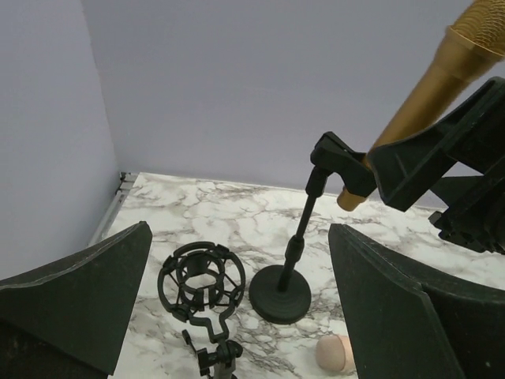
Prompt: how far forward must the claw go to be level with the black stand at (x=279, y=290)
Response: About 13.0 cm.

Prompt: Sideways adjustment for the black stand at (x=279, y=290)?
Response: Best guess: 4.9 cm right.

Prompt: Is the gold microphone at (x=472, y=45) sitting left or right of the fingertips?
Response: Pretty sure it's right.

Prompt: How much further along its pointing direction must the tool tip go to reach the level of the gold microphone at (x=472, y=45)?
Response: Looks like 15.0 cm.

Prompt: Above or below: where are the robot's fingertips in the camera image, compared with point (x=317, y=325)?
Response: The robot's fingertips appear above point (x=317, y=325) in the camera image.

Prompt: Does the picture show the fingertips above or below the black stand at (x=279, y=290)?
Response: The fingertips appear above the black stand at (x=279, y=290) in the picture.

